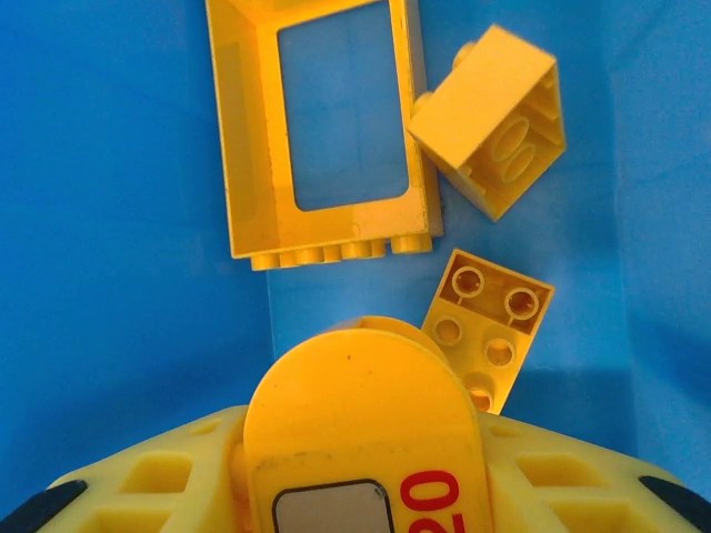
Q1. If someone wrongly assumed the studded orange brick near 489,327 and the rounded orange lego near 361,412 were equally far from the camera, would they underestimate or overestimate how big the studded orange brick near 489,327 is compared with the rounded orange lego near 361,412?
A1. underestimate

Q2. If a divider is placed between the studded orange brick near 489,327 and the rounded orange lego near 361,412, on which side of it in the image does the rounded orange lego near 361,412 end up, right or left?
A2. left

Q3. Which side of the studded orange brick near 489,327 is the inner side, facing the rounded orange lego near 361,412, in the image, right or left?
A3. left

